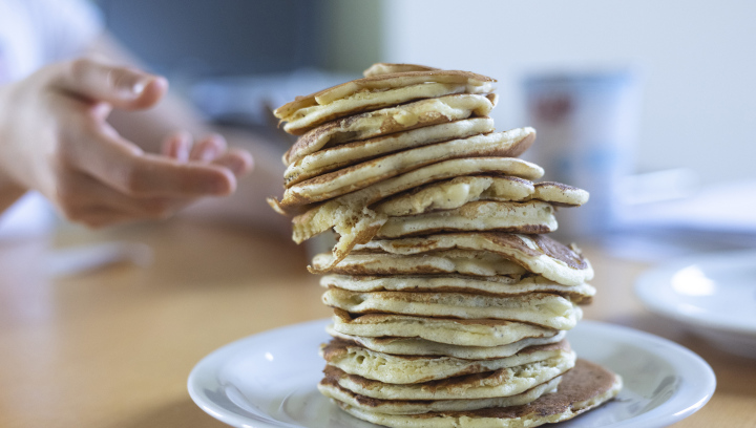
The real-world width of the white cup is close to 7.8 centimetres.
At full length, the top pancake near 376,95 measures close to 8.6 centimetres.
From where the picture was taken, the top pancake near 376,95 is about 41.7 centimetres away.
In real life, the white cup is about 12.3 centimetres long.
